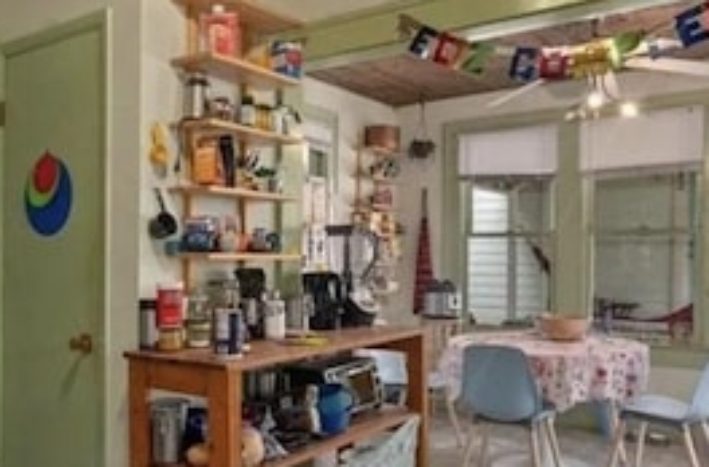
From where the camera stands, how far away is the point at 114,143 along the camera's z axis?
8.07ft

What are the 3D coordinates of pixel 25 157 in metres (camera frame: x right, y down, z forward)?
(-1.35, -0.31, 2.79)

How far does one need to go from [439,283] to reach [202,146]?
3.15 metres

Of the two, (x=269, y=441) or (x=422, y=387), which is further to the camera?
(x=422, y=387)

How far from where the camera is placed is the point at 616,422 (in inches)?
147

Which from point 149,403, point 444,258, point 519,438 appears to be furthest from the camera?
point 444,258

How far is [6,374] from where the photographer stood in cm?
285

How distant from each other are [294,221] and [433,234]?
9.29 feet

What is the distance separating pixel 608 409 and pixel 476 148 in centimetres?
229

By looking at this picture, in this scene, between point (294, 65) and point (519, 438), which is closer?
point (294, 65)

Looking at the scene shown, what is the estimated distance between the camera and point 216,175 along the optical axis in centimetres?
250

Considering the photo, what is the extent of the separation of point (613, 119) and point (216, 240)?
11.3ft

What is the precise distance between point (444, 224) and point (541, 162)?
0.86 meters

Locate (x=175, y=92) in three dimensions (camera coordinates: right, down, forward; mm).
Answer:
(-660, -507, 2541)

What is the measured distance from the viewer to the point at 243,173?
106 inches

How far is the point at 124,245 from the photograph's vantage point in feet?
7.93

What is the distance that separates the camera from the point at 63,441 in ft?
8.52

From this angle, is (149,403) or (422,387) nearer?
(149,403)

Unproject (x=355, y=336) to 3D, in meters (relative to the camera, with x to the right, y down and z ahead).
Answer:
(-0.01, 0.39, 2.65)

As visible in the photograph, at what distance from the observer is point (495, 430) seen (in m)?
4.81

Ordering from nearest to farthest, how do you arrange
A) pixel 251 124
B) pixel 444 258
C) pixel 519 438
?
pixel 251 124 < pixel 519 438 < pixel 444 258

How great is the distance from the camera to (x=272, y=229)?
2945mm

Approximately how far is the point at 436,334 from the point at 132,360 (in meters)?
3.20
